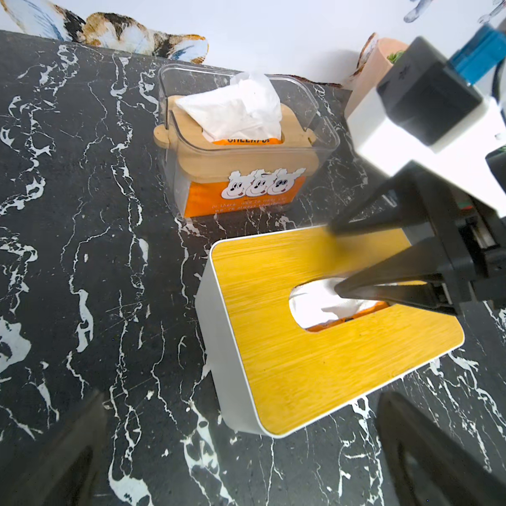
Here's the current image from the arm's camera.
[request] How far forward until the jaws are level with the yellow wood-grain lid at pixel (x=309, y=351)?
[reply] Roughly 0.080 metres
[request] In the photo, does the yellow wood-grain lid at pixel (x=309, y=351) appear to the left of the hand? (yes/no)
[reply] No
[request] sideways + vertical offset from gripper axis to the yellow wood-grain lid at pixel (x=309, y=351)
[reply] Right: 0.044 metres; down: 0.059 metres
